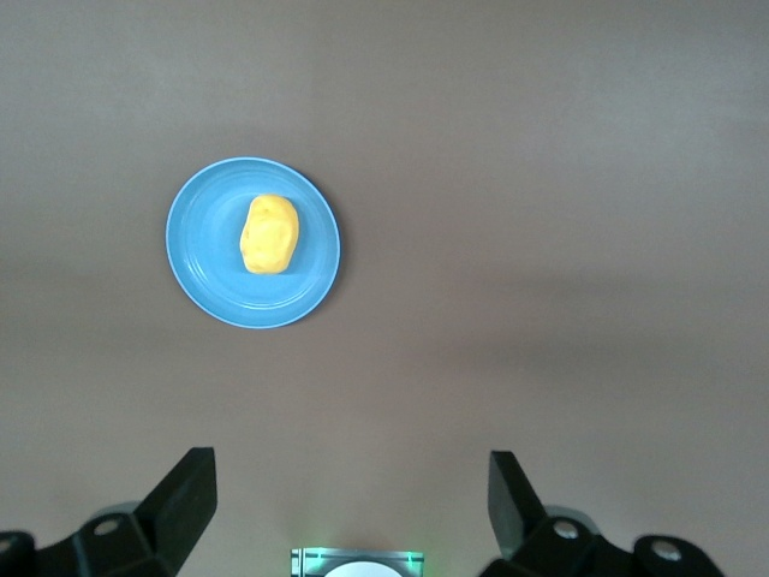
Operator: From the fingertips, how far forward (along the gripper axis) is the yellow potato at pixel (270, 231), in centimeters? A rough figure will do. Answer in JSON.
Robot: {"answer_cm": 35}
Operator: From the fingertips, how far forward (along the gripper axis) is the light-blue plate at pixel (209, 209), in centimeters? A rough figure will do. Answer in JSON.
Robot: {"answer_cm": 39}
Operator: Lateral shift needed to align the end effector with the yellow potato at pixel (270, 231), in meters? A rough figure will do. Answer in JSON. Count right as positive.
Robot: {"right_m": -0.11}
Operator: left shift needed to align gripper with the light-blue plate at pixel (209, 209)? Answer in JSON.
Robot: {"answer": true}
